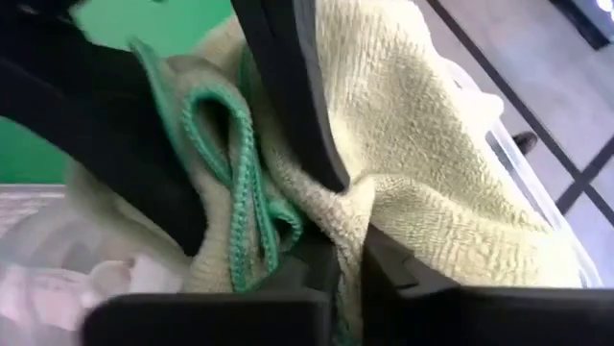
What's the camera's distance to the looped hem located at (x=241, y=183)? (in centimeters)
7.7 cm.
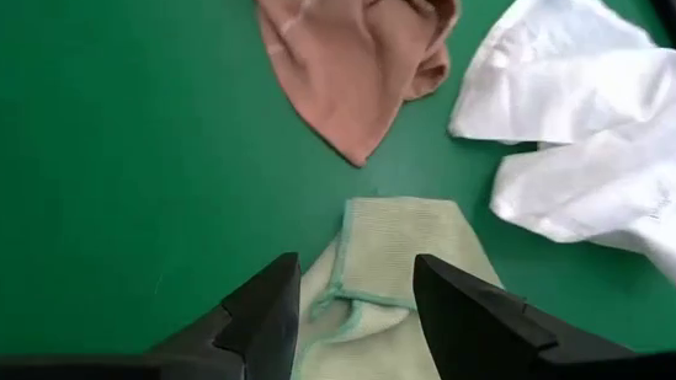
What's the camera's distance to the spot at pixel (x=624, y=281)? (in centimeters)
32.5 cm.
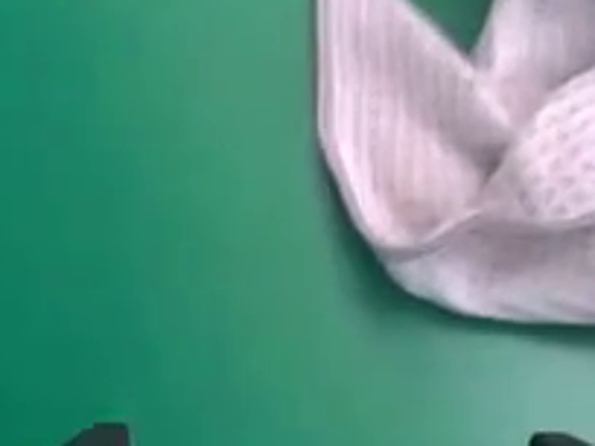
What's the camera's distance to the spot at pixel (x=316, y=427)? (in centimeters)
31.2 cm.
